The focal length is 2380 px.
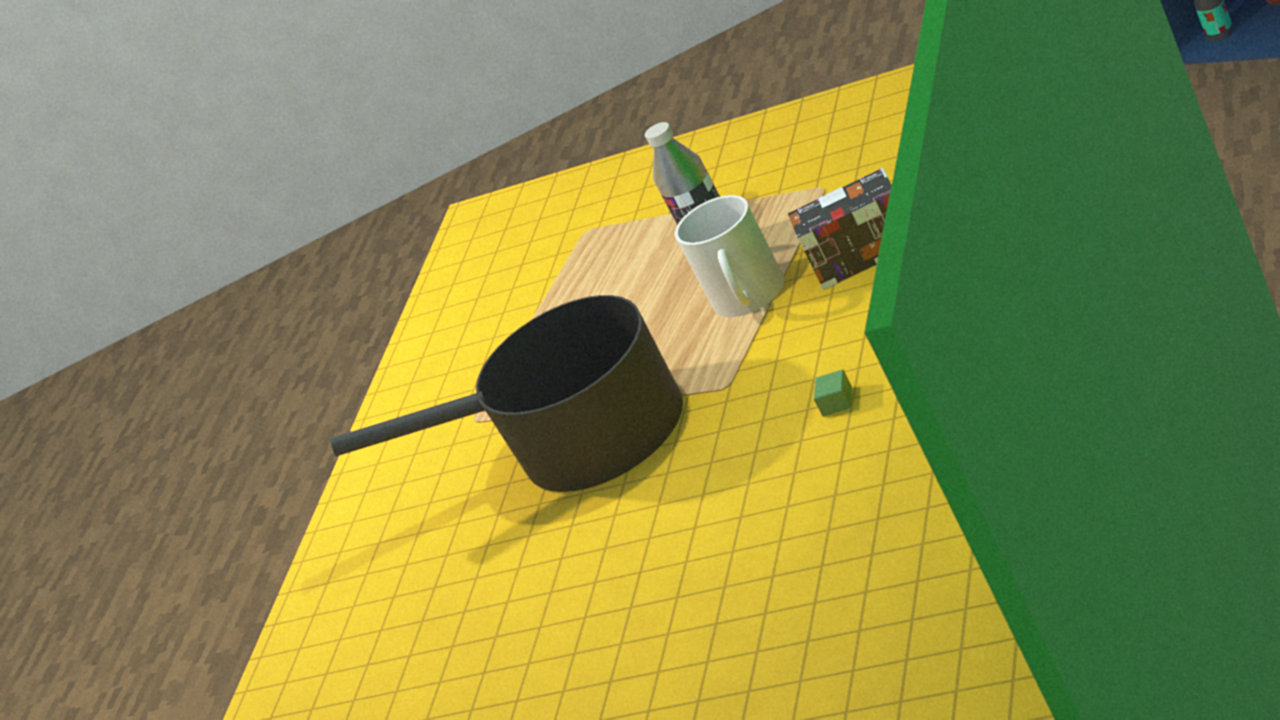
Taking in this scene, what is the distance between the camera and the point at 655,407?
255.8 cm

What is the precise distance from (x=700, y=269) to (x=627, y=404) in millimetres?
232

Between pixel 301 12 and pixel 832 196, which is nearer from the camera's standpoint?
pixel 832 196

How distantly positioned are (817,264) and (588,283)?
37.3 cm

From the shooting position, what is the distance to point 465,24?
5099 millimetres

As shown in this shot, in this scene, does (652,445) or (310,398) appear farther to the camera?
(310,398)

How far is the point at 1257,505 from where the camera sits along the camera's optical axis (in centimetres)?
269.1

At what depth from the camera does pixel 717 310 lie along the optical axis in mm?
2725

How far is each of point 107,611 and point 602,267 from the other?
5.958ft

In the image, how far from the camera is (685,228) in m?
2.720

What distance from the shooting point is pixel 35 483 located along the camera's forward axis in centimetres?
493.7

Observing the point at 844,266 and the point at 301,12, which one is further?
the point at 301,12

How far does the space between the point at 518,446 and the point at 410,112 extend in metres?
2.708

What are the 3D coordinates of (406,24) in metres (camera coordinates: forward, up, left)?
(5.077, 0.714, 0.497)

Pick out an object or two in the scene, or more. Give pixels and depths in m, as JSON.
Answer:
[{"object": "box", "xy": [844, 228], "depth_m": 2.642}, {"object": "mug", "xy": [730, 256], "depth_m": 2.664}]

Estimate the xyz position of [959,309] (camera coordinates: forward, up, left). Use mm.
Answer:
(1787, 38, -239)

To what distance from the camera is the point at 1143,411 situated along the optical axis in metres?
2.274

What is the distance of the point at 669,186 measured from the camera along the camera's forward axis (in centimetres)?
275.7
